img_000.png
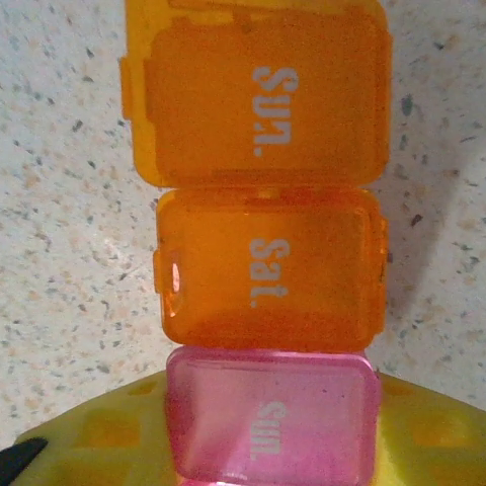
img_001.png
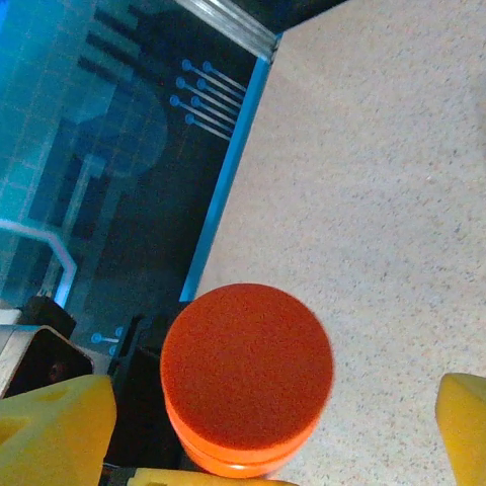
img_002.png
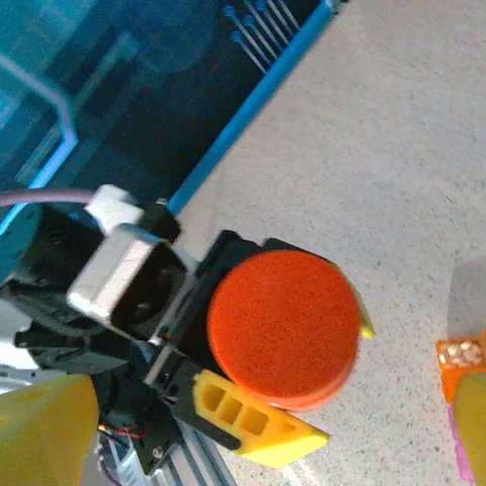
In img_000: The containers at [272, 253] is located 4.2 cm from the end effector's fingertips.
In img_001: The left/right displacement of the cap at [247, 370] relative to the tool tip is 0.7 cm to the left.
